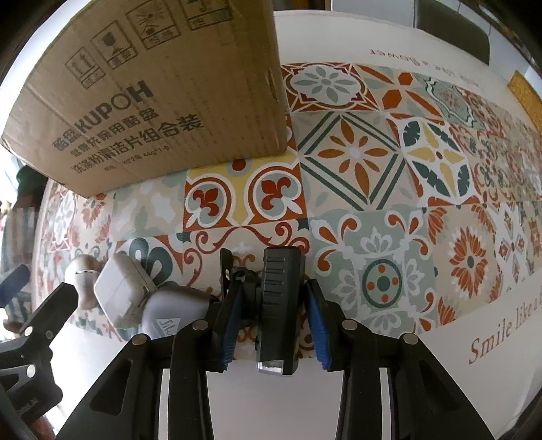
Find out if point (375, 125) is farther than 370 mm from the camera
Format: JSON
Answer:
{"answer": false}
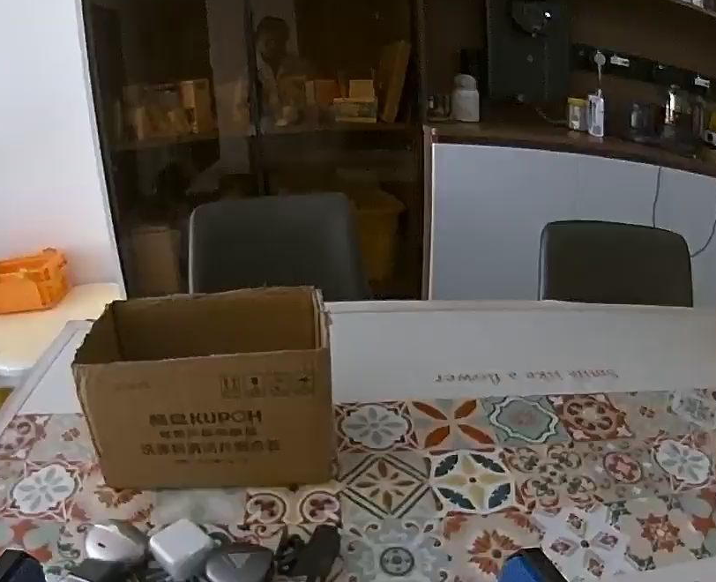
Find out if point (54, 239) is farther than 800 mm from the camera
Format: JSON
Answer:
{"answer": true}
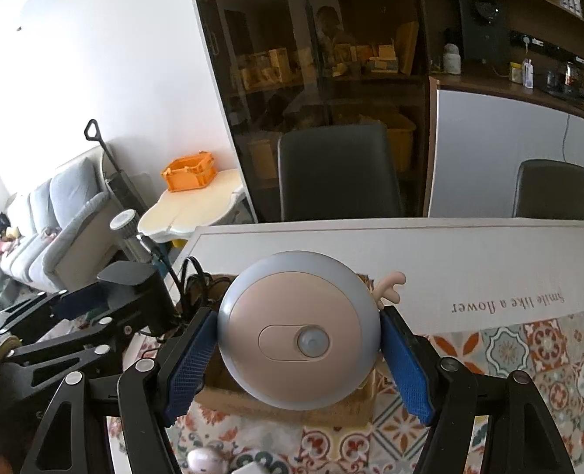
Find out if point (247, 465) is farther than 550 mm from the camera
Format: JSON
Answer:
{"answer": false}
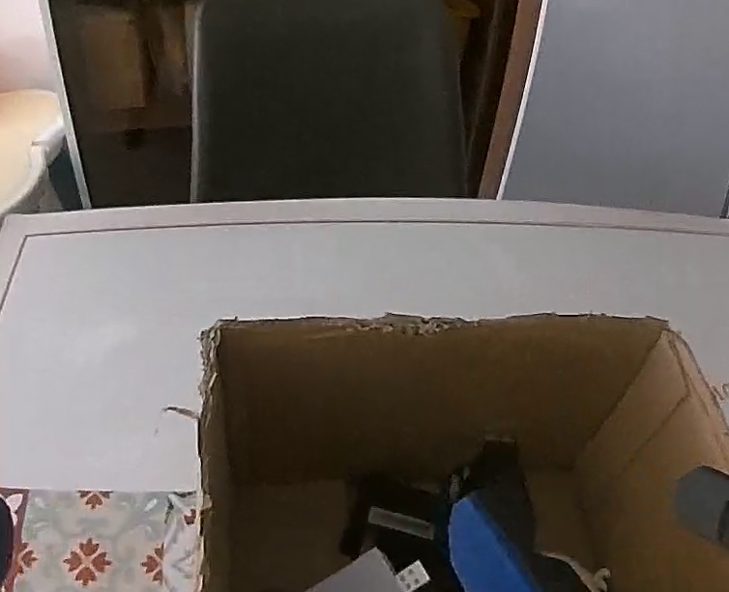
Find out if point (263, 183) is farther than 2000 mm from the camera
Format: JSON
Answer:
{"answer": false}
